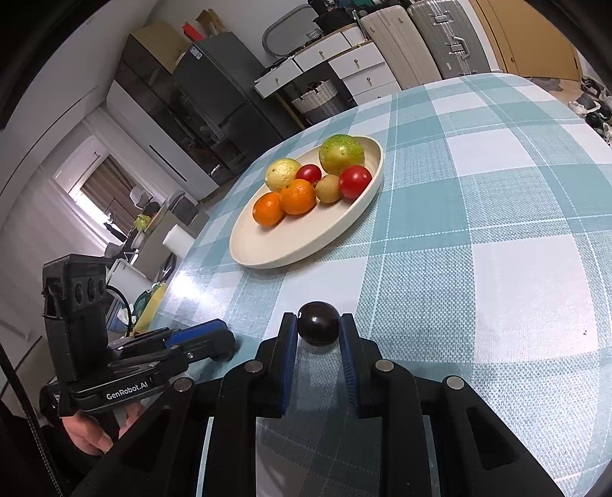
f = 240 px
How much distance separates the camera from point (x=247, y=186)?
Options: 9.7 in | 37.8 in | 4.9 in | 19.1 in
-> 19.1 in
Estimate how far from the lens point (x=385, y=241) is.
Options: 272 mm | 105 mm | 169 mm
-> 169 mm
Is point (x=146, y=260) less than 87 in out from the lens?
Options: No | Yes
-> Yes
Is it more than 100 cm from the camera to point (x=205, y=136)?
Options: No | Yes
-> Yes
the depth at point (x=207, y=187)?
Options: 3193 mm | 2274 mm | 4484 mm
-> 3193 mm
